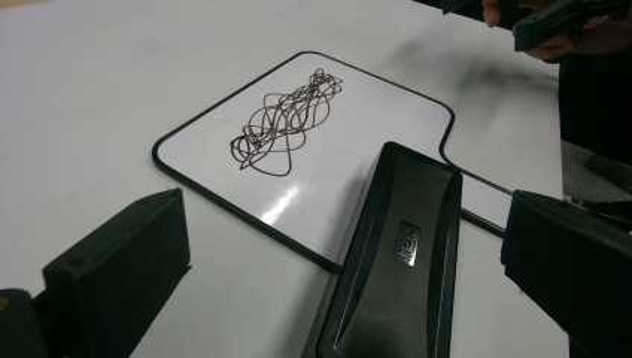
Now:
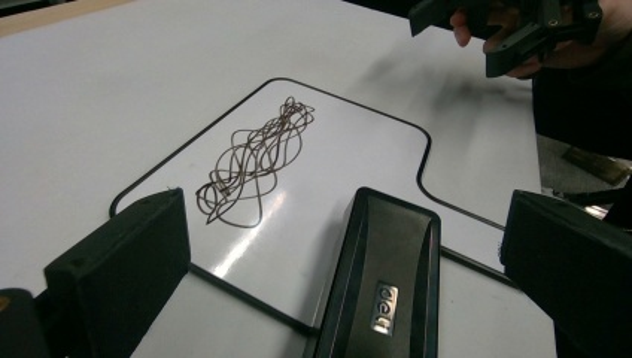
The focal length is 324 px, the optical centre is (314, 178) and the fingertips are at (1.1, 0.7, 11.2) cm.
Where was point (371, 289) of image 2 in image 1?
[395, 226]
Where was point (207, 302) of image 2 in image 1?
[240, 236]
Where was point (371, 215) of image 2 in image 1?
[397, 165]
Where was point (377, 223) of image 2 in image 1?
[403, 172]
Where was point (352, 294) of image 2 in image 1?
[377, 228]
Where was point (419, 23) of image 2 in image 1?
[449, 3]
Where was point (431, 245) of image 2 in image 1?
[452, 197]
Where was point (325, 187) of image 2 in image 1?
[351, 147]
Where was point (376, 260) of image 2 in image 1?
[400, 203]
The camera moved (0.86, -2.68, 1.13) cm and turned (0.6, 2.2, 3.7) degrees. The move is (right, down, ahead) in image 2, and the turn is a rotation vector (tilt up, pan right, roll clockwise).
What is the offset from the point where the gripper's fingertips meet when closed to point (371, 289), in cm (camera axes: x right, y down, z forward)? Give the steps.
Match in image 1: (395, 226)
Lens distortion: small
Corrected for the turn = (395, 226) rotated by (-0.6, -2.2, -3.7) degrees = (385, 224)
Disparity in y = 224 - 289 = -65 px
Pixels from centre = 224 - 178 = 46 px
Depth = (focal length * move down - pixels from centre * move ahead) / disparity = (324 * (-2.68) - 46 * 1.13) / (-65) = (-868.32 - 51.98) / (-65) = -920.3 / (-65) = 14.2 cm
Right of the camera = (x - centre x) * depth / focal length = (371 - 314) * 14.2 / 324 = 2.5 cm
Down from the camera = (y - centre y) * depth / focal length = (289 - 178) * 14.2 / 324 = 4.9 cm
Offset = (right, down, depth) - fingertips = (2.5, 4.9, 14.2) - (1.1, 0.7, 11.2) = (1.4, 4.2, 3.0) cm
Between the fingers? no
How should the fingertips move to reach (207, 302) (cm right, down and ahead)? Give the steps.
Match in image 1: (240, 236)
Lens distortion: small
Corrected for the turn = (240, 236) rotated by (-0.6, -2.2, -3.7) degrees = (231, 245)
Disparity in y = 245 - 302 = -57 px
Pixels from centre = 245 - 178 = 67 px
Depth = (focal length * move down - pixels from centre * move ahead) / disparity = (324 * (-2.68) - 67 * 1.13) / (-57) = (-868.32 - 75.71) / (-57) = -944.03 / (-57) = 16.6 cm
Right of the camera = (x - centre x) * depth / focal length = (207 - 314) * 16.6 / 324 = -5.5 cm
Down from the camera = (y - centre y) * depth / focal length = (302 - 178) * 16.6 / 324 = 6.4 cm
Offset = (right, down, depth) - fingertips = (-5.5, 6.4, 16.6) - (1.1, 0.7, 11.2) = (-6.6, 5.7, 5.4) cm
Between the fingers? no
